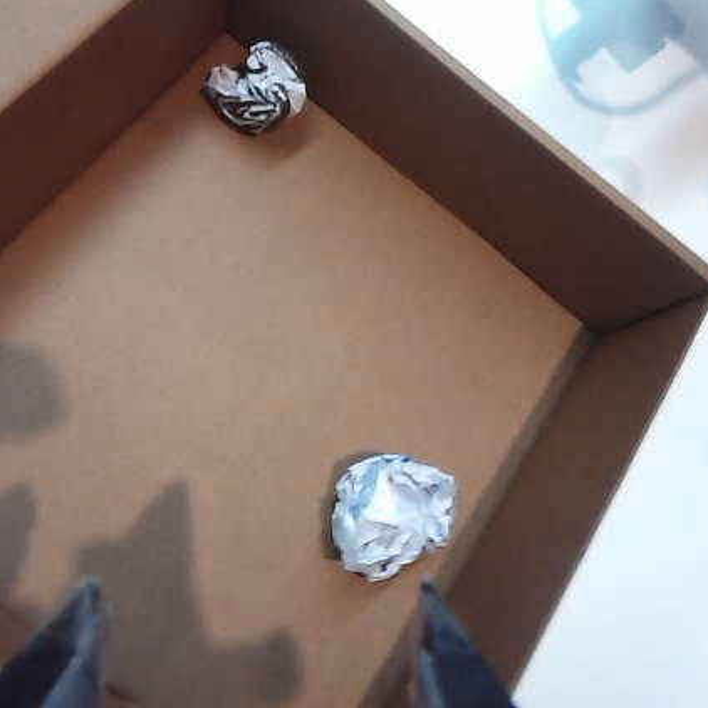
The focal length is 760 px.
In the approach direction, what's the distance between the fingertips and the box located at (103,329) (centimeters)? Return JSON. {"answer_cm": 14.8}
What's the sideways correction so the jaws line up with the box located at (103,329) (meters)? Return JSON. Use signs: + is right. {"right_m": -0.068}
